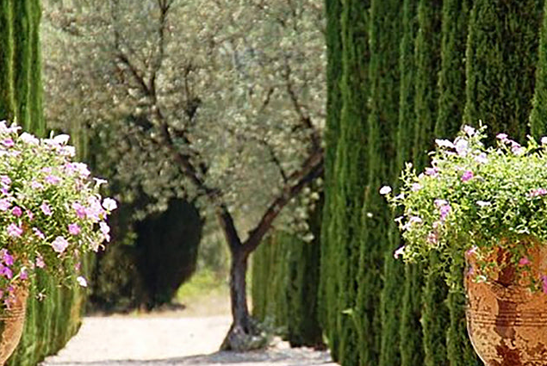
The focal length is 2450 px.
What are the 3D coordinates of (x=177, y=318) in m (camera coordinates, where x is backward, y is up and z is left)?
(-48.23, -2.66, 1.90)

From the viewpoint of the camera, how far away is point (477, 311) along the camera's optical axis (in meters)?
12.8

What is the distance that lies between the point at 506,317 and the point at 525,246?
401 mm

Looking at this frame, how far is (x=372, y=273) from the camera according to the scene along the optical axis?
2320 centimetres

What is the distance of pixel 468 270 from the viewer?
13.0 m

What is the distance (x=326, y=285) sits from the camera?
31.5 m

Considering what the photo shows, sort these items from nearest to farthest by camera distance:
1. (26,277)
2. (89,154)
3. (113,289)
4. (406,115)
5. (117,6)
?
1. (26,277)
2. (406,115)
3. (117,6)
4. (89,154)
5. (113,289)

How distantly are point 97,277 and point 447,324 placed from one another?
101 feet

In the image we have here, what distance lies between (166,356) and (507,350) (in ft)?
67.0

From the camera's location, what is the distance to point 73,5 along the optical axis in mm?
31003

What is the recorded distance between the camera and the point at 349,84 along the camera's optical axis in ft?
84.6

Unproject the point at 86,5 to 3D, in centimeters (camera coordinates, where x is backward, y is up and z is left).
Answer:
(-3100, 225, 237)

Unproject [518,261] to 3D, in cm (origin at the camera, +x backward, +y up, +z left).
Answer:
(-1239, -40, -124)

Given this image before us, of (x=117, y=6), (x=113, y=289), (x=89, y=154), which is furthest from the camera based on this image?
(x=113, y=289)

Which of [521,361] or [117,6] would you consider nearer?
[521,361]

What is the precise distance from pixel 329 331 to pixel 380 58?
6.72 m

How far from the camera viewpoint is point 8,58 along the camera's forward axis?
20576 mm

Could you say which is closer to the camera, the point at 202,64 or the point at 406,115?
the point at 406,115

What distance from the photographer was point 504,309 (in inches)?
492

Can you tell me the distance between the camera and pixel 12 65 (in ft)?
68.7

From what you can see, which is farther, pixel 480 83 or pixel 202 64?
pixel 202 64

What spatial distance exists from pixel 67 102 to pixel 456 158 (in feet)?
61.7

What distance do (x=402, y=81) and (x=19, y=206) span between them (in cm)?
892
